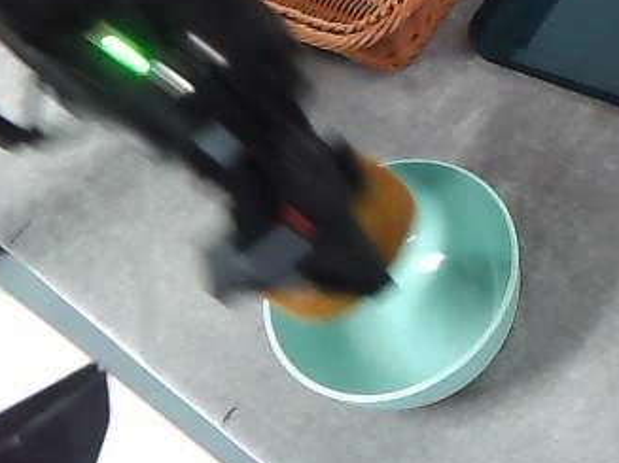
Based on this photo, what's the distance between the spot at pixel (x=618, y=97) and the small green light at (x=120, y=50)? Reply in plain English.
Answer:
The Euclidean distance from the spot at pixel (x=618, y=97) to the small green light at (x=120, y=50) measures 0.285 meters.
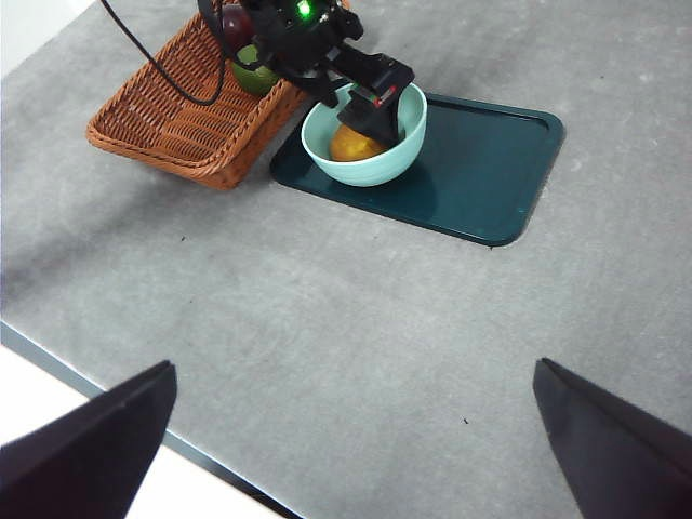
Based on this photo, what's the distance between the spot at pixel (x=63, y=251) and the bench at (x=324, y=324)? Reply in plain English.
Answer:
The Euclidean distance from the spot at pixel (x=63, y=251) to the bench at (x=324, y=324) measures 0.308 meters.
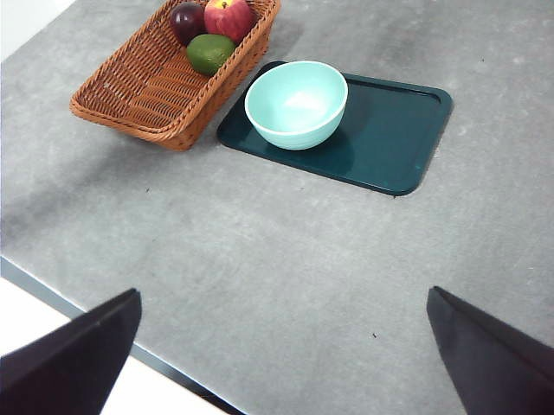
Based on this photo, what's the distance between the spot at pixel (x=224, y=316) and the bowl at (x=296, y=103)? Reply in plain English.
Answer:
The Euclidean distance from the spot at pixel (x=224, y=316) to the bowl at (x=296, y=103) measures 0.279 meters.
